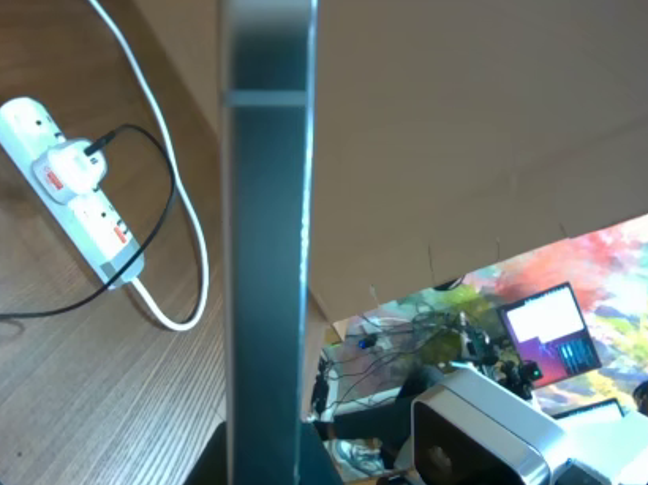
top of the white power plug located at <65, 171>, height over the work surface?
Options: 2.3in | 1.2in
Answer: 2.3in
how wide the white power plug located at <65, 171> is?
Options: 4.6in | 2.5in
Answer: 2.5in
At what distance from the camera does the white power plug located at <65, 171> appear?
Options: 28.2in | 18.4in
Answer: 18.4in
